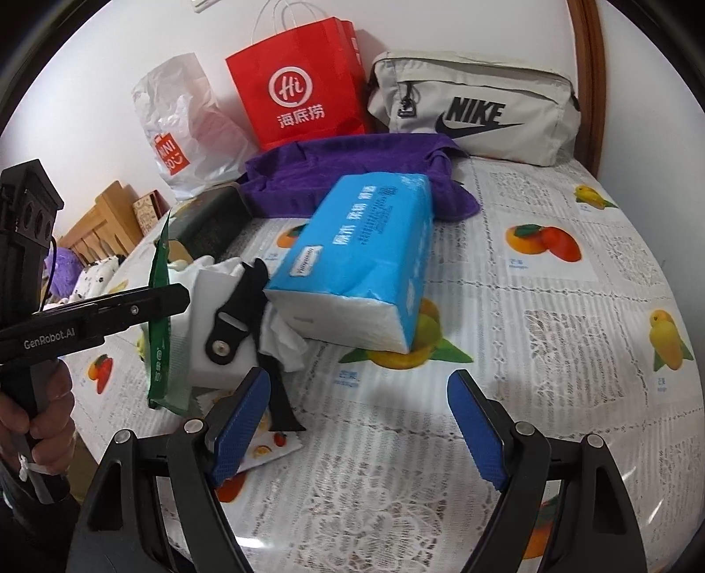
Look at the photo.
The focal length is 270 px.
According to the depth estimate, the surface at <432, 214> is twenty-six centimetres from the camera.
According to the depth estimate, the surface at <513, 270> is twenty centimetres from the camera.
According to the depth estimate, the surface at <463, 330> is eighteen centimetres from the camera.
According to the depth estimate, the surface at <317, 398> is seventeen centimetres from the camera.
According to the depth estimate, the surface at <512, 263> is twenty-one centimetres from the camera.
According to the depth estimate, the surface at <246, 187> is forty centimetres from the camera.
